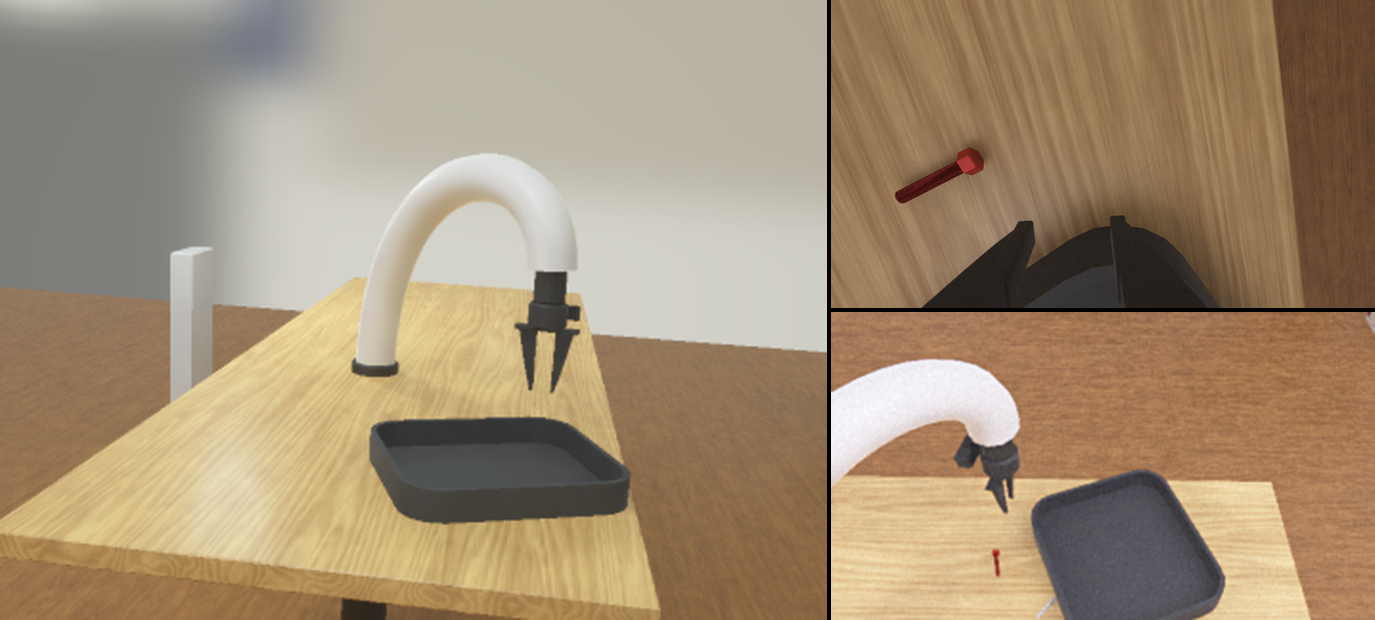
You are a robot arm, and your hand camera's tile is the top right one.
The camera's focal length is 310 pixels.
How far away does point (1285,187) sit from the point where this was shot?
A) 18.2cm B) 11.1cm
A
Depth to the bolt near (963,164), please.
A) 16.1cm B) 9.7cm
A
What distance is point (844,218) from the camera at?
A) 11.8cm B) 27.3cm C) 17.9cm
C
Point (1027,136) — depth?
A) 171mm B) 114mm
A
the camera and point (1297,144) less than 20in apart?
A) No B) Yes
A
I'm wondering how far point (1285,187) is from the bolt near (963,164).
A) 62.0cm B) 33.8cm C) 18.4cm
C
